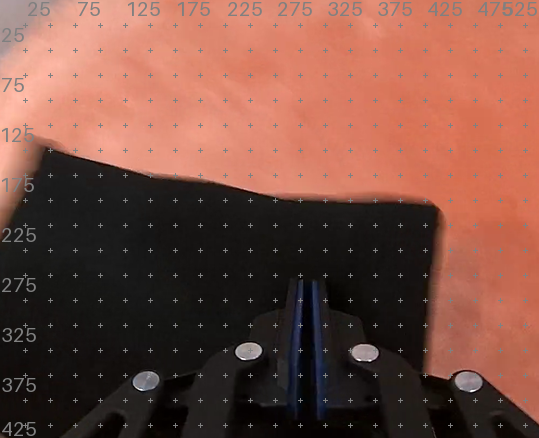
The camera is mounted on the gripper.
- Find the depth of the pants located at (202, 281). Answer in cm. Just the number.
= 15.3
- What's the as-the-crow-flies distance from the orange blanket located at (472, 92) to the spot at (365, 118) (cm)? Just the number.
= 10.0
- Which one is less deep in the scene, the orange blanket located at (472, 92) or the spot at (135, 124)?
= orange blanket located at (472, 92)
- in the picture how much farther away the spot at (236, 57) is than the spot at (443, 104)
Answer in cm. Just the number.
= 6.9
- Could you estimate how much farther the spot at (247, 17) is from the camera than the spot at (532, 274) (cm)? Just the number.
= 17.7
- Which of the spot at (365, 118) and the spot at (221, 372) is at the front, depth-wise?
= spot at (221, 372)
